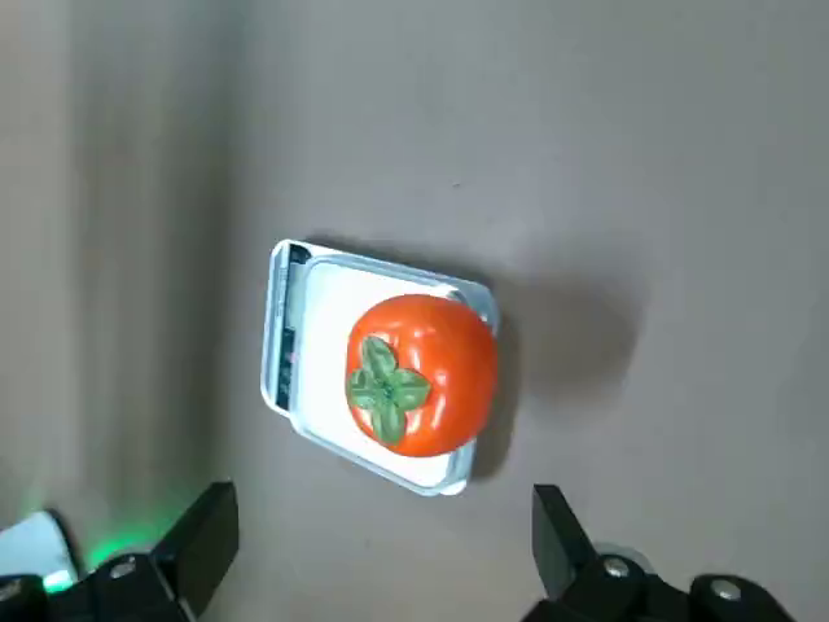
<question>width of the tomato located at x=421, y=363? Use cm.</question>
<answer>Around 7.8 cm, I'd say.</answer>
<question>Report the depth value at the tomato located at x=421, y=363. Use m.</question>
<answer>Maybe 0.241 m.</answer>
